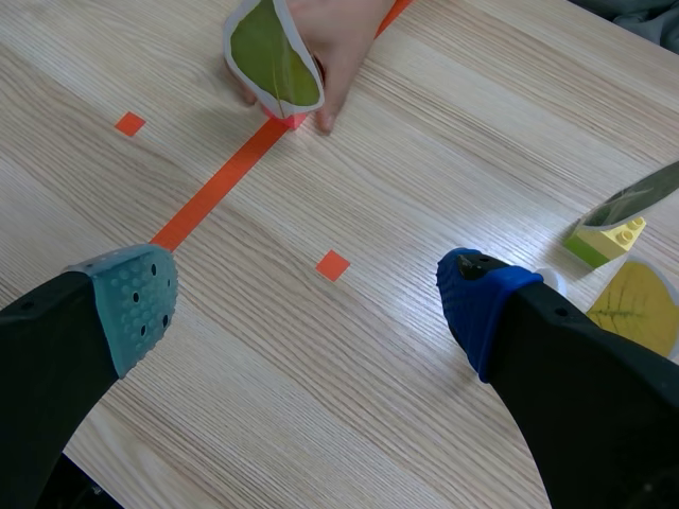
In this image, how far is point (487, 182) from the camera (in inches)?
14.71

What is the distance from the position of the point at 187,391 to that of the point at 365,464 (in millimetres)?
134

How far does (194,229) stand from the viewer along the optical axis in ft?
1.10

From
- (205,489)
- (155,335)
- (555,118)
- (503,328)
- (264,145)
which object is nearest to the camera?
(503,328)

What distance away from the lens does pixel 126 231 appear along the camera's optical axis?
32.9 centimetres

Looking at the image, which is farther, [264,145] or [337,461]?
[264,145]

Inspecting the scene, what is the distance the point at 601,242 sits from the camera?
0.32m

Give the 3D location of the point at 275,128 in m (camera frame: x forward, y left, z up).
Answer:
(0.375, 0.064, 0.112)

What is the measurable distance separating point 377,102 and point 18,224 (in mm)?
321

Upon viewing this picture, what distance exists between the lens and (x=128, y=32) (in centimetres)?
40.2

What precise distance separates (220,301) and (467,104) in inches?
11.61

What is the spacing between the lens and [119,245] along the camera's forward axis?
1.064ft

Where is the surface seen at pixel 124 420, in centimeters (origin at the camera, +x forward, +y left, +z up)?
(28.0, 15.1, -11.5)

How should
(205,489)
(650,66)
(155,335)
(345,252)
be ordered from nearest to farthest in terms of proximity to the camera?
(155,335), (205,489), (345,252), (650,66)

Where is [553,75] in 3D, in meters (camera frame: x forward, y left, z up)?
(0.427, -0.215, 0.184)

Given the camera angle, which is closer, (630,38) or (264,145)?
(264,145)

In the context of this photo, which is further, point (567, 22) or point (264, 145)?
point (567, 22)

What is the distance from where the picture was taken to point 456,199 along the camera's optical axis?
0.36 m

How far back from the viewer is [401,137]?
0.38 m

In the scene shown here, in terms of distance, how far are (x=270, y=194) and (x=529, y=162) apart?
0.24 m

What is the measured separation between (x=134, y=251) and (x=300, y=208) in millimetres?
243

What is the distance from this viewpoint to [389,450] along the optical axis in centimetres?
28.8

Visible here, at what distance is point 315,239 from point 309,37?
16.9 cm
